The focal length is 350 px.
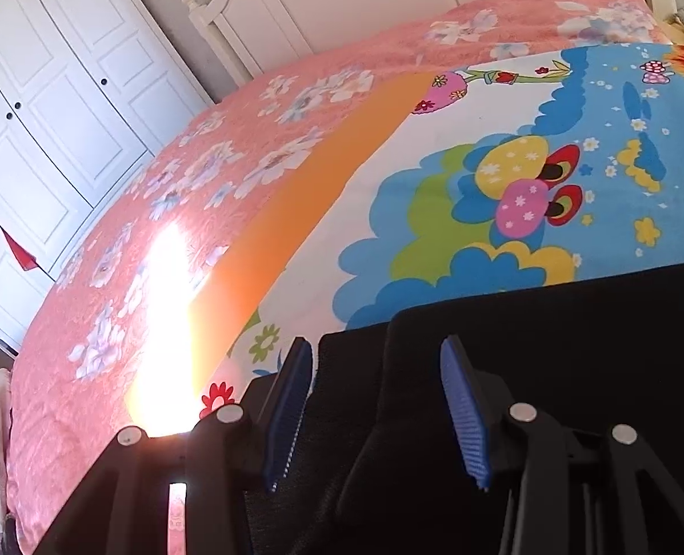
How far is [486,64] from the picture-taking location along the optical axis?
363 mm

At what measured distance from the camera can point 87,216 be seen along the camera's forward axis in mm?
1290

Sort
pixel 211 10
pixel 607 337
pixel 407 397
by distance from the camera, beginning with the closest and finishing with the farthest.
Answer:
pixel 607 337 < pixel 407 397 < pixel 211 10

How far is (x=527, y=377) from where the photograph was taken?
4.23 inches

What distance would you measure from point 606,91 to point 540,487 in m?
0.351

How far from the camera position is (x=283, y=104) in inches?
28.21

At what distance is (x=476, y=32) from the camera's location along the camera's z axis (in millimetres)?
427

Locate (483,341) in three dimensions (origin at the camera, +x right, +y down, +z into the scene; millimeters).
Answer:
(54, 25, 127)

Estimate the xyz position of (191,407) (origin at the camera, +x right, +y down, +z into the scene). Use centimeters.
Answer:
(-11.8, 10.1, 24.5)

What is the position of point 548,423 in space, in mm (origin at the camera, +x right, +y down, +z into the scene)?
(42, 31, 60)

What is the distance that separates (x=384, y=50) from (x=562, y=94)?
441mm

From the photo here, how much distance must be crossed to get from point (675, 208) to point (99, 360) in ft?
2.275

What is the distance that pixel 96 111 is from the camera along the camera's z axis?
1.189 metres

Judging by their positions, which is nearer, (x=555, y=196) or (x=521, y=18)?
(x=555, y=196)

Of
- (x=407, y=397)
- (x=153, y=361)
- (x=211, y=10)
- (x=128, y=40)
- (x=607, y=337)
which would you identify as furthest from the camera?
(x=128, y=40)

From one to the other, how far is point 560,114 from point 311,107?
1.524ft

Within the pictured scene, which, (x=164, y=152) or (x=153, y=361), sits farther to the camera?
(x=164, y=152)

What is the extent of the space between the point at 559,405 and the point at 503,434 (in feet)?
0.168

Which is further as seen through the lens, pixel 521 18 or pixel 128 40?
pixel 128 40

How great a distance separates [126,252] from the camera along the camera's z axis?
65.2 cm

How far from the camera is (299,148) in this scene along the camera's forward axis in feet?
1.591

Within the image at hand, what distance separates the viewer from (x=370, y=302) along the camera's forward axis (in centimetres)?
22.4

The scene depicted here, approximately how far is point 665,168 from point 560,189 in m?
0.083
